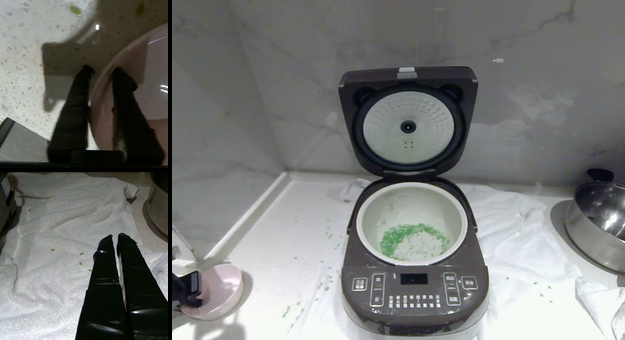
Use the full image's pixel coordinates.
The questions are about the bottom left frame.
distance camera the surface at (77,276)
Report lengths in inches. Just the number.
15.0

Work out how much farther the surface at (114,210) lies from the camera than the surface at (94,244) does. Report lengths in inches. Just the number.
2.9

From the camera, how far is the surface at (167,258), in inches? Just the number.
11.8

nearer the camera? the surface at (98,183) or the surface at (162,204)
surface at (162,204)

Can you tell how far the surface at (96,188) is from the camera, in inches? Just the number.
22.6

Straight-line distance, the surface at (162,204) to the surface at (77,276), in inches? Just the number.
8.4

